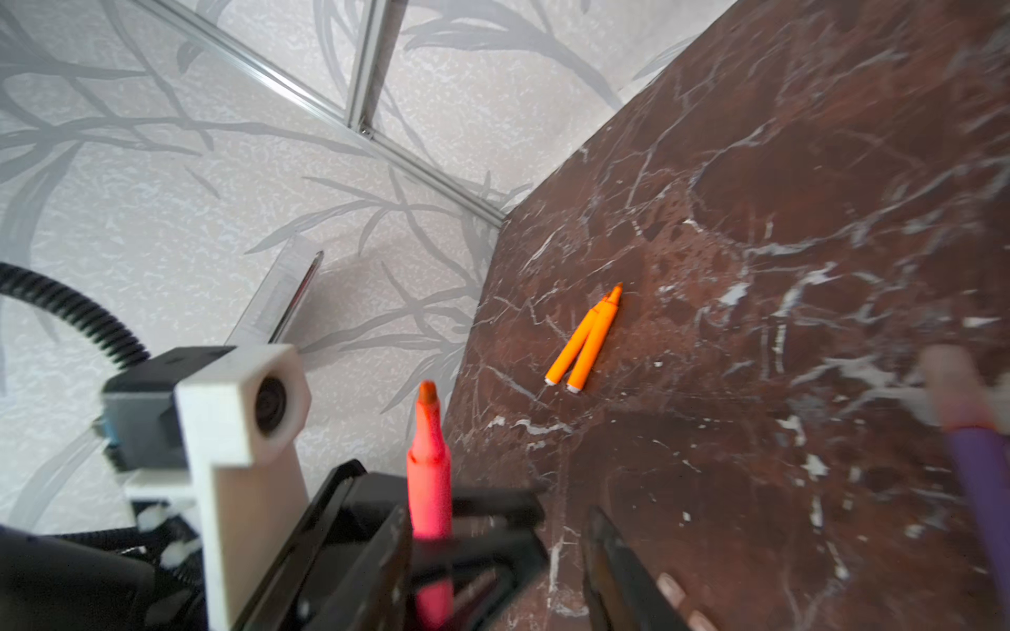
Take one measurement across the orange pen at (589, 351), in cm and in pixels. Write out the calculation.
Actual size ≈ 11.7 cm
Opposite edges: (574, 392), (616, 286)
Size in the image = √((616 - 574)² + (392 - 286)²) = 114 px
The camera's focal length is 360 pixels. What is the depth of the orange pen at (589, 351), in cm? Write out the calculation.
Depth = focal length × actual size / size in the image = 360 × 11.7 / 114 = 36.9 cm
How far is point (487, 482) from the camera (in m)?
0.478
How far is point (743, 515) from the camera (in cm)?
21.7
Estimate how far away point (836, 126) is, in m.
0.259
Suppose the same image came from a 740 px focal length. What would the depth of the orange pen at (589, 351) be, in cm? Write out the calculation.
Depth = focal length × actual size / size in the image = 740 × 11.7 / 114 = 75.9 cm
